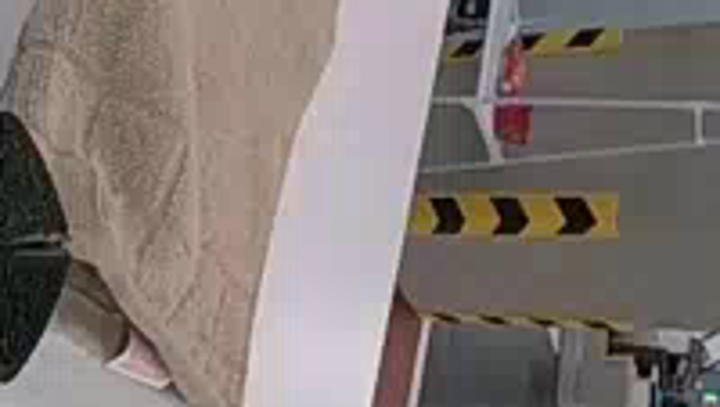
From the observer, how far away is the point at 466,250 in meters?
2.50

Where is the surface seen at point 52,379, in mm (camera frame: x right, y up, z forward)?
(-99, -57, 245)

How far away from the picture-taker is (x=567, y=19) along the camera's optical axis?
264.2 centimetres

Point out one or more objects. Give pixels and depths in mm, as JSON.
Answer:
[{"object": "towel", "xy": [185, 84], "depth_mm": 288}]

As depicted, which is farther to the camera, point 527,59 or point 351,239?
point 527,59

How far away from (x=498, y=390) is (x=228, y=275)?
439.1 centimetres

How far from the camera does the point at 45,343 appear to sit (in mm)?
242

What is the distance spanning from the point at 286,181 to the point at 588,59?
2.28 m

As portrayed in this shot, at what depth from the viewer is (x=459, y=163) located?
2.41m

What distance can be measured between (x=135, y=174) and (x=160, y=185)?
0.01 metres

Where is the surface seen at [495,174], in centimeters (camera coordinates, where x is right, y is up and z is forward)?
(40.2, 8.4, 237.4)

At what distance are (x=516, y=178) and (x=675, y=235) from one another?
18.32 inches

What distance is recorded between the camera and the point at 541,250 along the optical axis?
240.7 centimetres

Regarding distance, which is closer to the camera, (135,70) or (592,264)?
(135,70)

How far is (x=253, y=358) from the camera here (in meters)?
0.36

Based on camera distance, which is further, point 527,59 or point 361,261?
point 527,59

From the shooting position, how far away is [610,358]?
22.464 ft

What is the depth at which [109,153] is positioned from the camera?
0.854ft
